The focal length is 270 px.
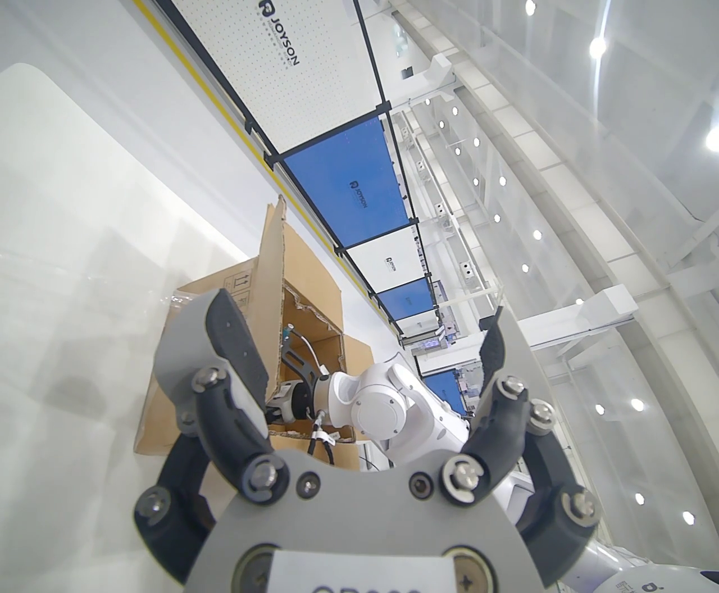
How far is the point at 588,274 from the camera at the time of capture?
455.9 centimetres

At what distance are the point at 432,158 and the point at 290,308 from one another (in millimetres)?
7466

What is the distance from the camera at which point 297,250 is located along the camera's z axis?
1.671ft

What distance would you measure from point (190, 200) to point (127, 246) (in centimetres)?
122.3

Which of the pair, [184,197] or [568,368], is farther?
[568,368]

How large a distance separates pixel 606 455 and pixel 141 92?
785.2 centimetres

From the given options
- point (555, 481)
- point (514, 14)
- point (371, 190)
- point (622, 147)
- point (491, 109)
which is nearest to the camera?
point (555, 481)

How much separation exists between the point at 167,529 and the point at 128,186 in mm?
508

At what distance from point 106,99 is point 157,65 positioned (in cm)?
52.8

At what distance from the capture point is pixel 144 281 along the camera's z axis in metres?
0.372

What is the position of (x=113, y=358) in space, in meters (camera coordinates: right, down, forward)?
(-0.304, 0.074, 0.306)

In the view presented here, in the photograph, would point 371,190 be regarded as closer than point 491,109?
Yes

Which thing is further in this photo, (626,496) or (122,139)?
(626,496)

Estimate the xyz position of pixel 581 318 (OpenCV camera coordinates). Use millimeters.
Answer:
(3603, 359, 4356)

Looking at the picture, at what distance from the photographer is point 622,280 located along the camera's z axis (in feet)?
12.624

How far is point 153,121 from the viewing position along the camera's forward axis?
48.83 inches

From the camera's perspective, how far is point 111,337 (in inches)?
12.26

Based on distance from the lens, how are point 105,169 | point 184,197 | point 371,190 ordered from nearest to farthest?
1. point 105,169
2. point 184,197
3. point 371,190

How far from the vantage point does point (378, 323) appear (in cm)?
453.1

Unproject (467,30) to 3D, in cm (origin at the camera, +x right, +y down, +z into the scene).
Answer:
(211.1, -558.3, 521.7)

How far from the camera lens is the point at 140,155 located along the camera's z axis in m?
1.125

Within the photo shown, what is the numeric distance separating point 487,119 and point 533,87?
1239 mm

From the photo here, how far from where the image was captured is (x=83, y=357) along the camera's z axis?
0.278 metres
